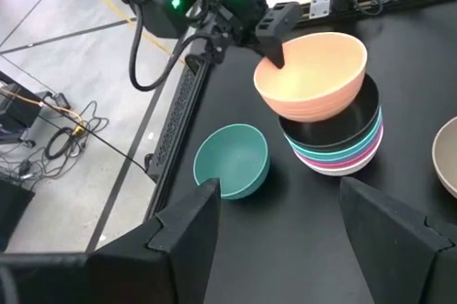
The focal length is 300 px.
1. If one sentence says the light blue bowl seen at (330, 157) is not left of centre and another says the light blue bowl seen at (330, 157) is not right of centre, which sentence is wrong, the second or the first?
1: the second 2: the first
1
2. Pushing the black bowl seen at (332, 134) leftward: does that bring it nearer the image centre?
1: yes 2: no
1
